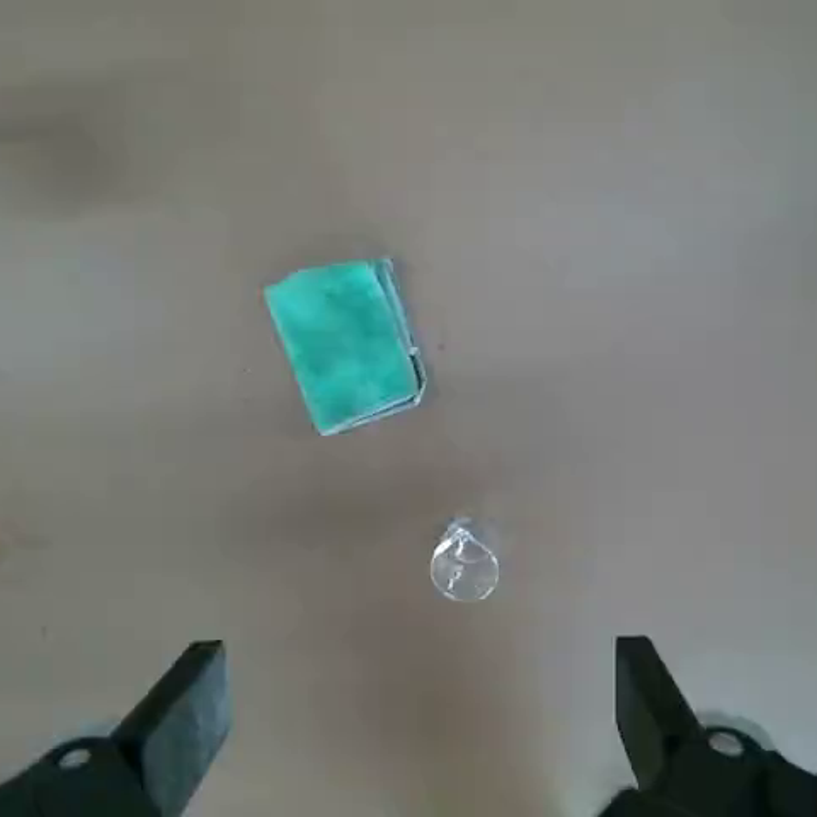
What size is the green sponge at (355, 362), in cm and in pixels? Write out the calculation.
Real size ≈ 14.6 cm
Opposite edges: (323, 267), (374, 419)
Size in the image = √((374 - 323)² + (419 - 267)²) = 160 px
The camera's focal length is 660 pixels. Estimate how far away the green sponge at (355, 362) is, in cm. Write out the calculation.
Distance = focal length · real size / size in the image = 660 · 14.6 / 160 = 60.2 cm
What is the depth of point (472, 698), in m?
0.672
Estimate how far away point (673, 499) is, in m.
0.624
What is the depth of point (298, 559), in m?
0.661
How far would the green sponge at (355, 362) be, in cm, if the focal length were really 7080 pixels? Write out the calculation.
Distance = focal length · real size / size in the image = 7080 · 14.6 / 160 = 646.0 cm
